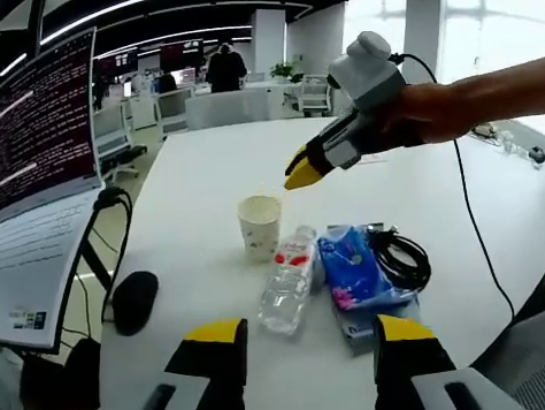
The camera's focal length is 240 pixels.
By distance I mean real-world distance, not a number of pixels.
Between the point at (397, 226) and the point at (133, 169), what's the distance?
~299.5 cm
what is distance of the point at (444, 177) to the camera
~58.8 cm
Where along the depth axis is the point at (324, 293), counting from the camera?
~30.3 cm
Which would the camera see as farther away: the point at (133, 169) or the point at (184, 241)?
The point at (133, 169)
